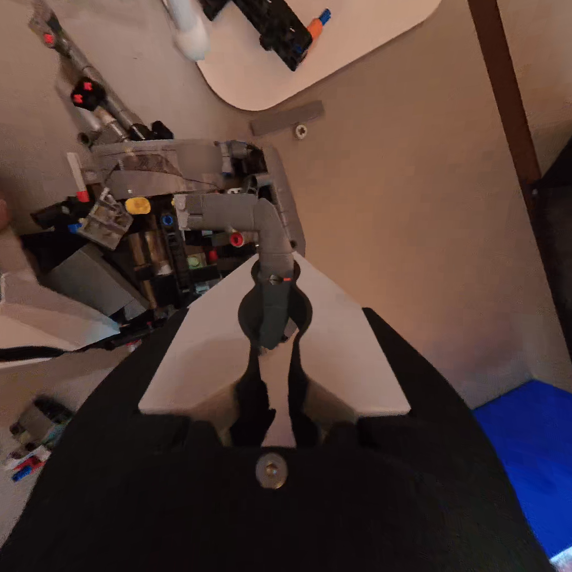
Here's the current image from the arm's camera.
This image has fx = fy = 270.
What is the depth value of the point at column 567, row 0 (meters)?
About 0.195 meters

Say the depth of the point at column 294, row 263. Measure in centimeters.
About 12.2 centimeters

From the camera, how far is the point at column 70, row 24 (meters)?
About 0.140 meters

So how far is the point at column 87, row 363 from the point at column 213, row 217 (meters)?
About 0.147 meters

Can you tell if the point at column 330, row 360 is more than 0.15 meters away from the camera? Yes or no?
No

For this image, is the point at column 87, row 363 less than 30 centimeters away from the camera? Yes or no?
Yes

